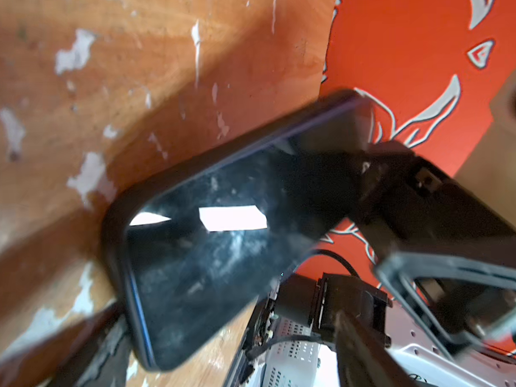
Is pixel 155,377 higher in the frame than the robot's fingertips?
no
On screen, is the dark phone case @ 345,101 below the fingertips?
no
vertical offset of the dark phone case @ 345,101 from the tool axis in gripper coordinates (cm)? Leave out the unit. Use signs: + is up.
5.2
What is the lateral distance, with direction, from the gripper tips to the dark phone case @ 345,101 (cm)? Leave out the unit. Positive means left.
-5.8
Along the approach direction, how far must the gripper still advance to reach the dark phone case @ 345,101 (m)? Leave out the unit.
0.070
